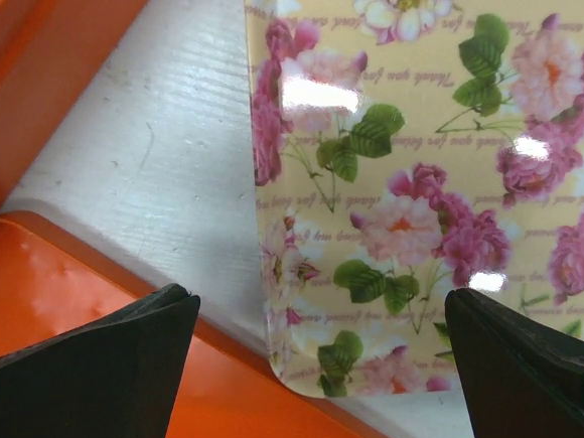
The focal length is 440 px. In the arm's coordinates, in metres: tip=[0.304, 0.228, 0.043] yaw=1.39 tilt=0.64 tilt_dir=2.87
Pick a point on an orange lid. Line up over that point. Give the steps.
Orange lid: pixel (27, 284)
Where the gripper would land: (314, 264)
Gap right in the image: about -0.120 m
Gap up in the image: about -0.008 m
Image right, in the arm's axes = (cos(yaw), sin(yaw)) = (cos(1.39), sin(1.39)) = (0.180, 0.984)
Image up, in the arm's axes = (-sin(yaw), cos(yaw)) = (-0.984, 0.180)
Move = gap right * image right + gap up * image up = -0.120 * (0.180, 0.984) + (-0.008) * (-0.984, 0.180) = (-0.014, -0.120) m
New position = tip + move = (0.304, 0.228) + (-0.014, -0.120) = (0.290, 0.108) m
Length of the move = sqrt((-0.014)^2 + (-0.120)^2) = 0.121 m
Already lined up (within 0.02 m)? 0.121 >= 0.02, so no
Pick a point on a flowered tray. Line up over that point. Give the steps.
Flowered tray: pixel (495, 136)
Where the gripper would land: (314, 264)
Gap right in the image: about 0.073 m
Gap up in the image: about 0.052 m
Image right, in the arm's axes = (cos(yaw), sin(yaw)) = (cos(1.39), sin(1.39)) = (0.180, 0.984)
Image up, in the arm's axes = (-sin(yaw), cos(yaw)) = (-0.984, 0.180)
Move = gap right * image right + gap up * image up = 0.073 * (0.180, 0.984) + 0.052 * (-0.984, 0.180) = (-0.038, 0.081) m
New position = tip + move = (0.304, 0.228) + (-0.038, 0.081) = (0.266, 0.309) m
Length of the move = sqrt((-0.038)^2 + 0.081^2) = 0.089 m
Already lined up (within 0.02 m)? 0.089 >= 0.02, so no
